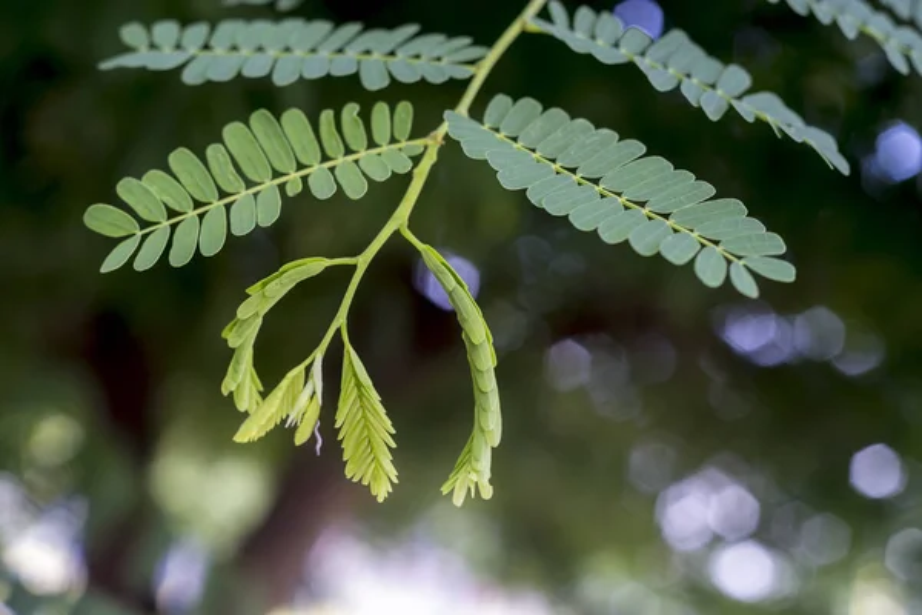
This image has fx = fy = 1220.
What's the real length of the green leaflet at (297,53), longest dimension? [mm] It's 100 millimetres long.
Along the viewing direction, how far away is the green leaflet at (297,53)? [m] That's 0.32 metres.
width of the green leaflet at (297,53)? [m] Something like 0.02 metres.
